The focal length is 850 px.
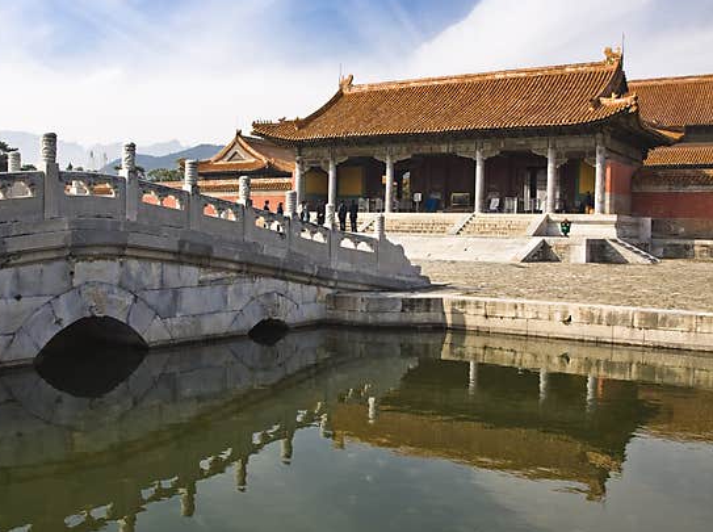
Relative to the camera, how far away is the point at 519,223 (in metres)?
27.7

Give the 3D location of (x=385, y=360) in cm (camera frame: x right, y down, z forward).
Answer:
(42, 141, 1258)

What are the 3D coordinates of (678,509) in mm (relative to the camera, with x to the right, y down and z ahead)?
(2486, 1884, 6635)

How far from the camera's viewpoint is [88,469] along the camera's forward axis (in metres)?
7.38

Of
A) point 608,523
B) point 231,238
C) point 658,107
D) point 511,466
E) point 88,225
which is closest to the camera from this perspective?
point 608,523

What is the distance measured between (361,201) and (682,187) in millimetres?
11640

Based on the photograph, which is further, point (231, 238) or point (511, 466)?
point (231, 238)

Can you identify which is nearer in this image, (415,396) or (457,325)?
(415,396)

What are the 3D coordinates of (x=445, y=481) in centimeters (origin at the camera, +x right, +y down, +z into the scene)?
(75, 182, 713)

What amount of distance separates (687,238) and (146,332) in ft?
73.8

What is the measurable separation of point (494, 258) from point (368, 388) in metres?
13.9

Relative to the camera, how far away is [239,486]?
697cm

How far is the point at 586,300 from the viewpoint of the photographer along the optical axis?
15.5 metres

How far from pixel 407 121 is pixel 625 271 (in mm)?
11999

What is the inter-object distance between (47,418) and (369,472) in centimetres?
374

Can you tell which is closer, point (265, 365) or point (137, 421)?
point (137, 421)

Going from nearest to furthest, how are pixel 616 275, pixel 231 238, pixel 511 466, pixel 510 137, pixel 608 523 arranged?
pixel 608 523
pixel 511 466
pixel 231 238
pixel 616 275
pixel 510 137

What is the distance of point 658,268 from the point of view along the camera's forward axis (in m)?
23.1

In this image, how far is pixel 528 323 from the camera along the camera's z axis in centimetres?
1403

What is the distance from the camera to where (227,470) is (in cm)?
740

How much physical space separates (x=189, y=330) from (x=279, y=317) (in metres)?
1.88

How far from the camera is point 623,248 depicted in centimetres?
2551

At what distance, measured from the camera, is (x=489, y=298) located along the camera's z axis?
47.2 ft
